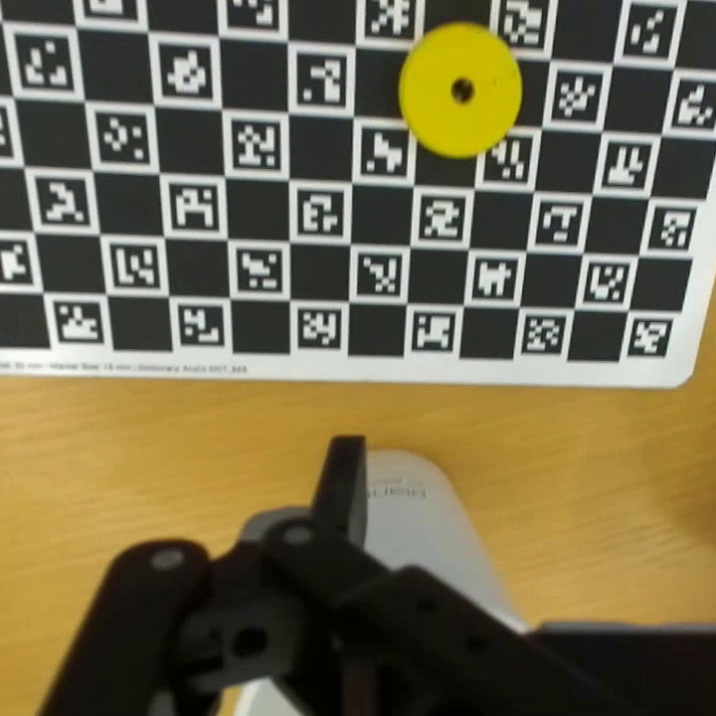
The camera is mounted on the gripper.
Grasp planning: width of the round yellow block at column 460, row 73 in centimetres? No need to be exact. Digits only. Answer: 4
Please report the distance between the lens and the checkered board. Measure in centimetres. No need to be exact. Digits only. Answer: 23
